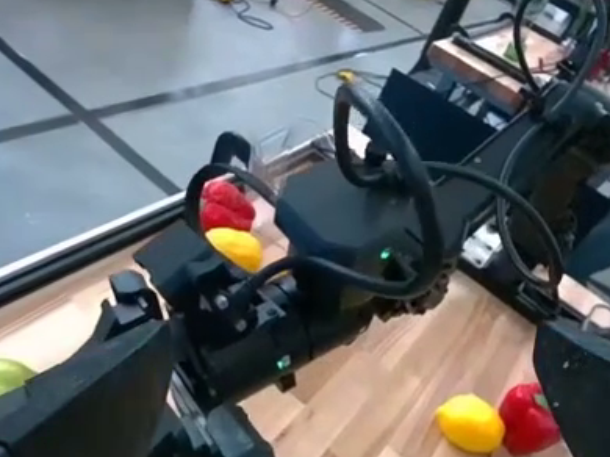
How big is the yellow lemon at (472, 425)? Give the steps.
Physical size ≈ 6.8 cm
Edges: (448, 401), (496, 448)
Apparent size = √((496 − 448)² + (448 − 401)²) = 67 px
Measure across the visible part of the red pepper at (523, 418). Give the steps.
Physical size ≈ 7.1 cm
Edges: (510, 388), (538, 451)
Apparent size = √((538 − 510)² + (451 − 388)²) = 69 px
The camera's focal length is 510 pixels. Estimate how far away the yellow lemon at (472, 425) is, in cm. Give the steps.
Distance from the camera = focal length × physical size / apparent size = 510 × 6.8 / 67 = 51.8 cm
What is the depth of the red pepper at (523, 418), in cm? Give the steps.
Distance from the camera = focal length × physical size / apparent size = 510 × 7.1 / 69 = 52.5 cm
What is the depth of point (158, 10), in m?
3.23
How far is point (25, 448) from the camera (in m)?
0.06
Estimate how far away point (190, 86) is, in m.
2.69
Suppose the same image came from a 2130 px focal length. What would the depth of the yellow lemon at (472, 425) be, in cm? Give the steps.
Distance from the camera = focal length × physical size / apparent size = 2130 × 6.8 / 67 = 216.2 cm
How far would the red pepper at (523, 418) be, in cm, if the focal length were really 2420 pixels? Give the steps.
Distance from the camera = focal length × physical size / apparent size = 2420 × 7.1 / 69 = 249.0 cm
